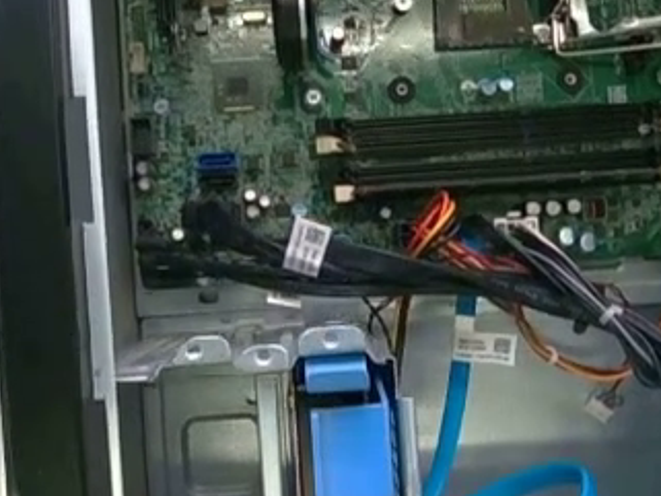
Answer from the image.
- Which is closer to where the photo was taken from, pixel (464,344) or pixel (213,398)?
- pixel (464,344)
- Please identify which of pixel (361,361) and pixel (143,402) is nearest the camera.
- pixel (361,361)
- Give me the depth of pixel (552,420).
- approximately 376 mm
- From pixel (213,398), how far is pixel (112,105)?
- approximately 136 mm
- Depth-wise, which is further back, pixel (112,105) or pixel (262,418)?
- pixel (112,105)
